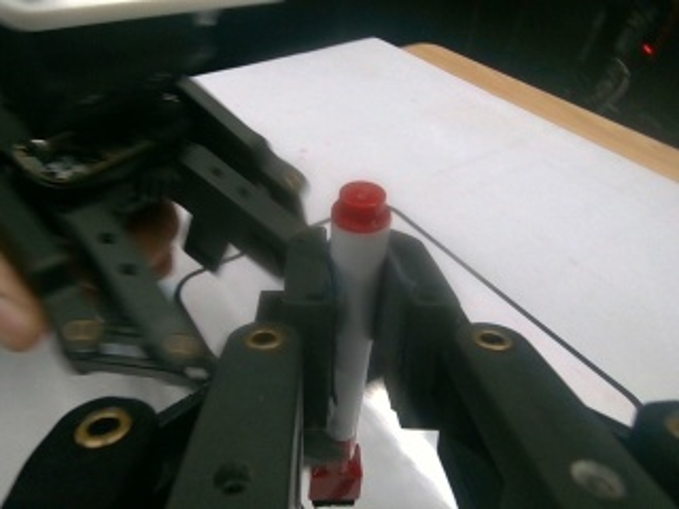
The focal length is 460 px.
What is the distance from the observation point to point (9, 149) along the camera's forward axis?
0.128m

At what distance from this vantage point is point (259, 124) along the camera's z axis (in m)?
0.412

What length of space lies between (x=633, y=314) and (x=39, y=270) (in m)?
0.292

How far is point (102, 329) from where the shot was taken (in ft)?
0.385

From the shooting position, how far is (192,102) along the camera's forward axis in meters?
0.165

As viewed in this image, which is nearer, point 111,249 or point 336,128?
point 111,249

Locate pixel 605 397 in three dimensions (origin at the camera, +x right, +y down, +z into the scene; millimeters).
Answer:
(127, 69, 228)

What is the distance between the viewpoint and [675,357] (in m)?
0.251

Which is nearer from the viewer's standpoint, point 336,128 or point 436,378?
point 436,378

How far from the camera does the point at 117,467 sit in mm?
48

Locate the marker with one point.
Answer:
(353, 319)

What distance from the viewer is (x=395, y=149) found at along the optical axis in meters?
0.392

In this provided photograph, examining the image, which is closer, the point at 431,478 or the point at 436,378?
the point at 436,378

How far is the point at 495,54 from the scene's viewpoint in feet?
4.589

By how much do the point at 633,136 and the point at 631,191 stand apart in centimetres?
14.0

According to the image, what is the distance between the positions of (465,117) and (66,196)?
38.6 cm

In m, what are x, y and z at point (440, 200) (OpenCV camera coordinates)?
(0.073, -0.040, 0.343)

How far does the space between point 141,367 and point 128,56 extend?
84 mm
